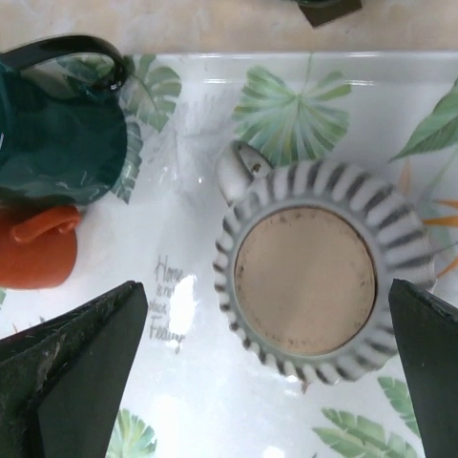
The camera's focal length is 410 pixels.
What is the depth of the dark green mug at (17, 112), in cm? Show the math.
Actual size ≈ 8.7 cm
Edges: (15, 49), (22, 202)
Size in pixels = sqrt((22 - 15)^2 + (202 - 49)^2) = 153 px
Distance from the camera = focal length * actual size / size in pixels = 410 * 8.7 / 153 = 23.3 cm
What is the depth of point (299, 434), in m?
0.25
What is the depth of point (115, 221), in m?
0.29
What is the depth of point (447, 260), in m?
0.22
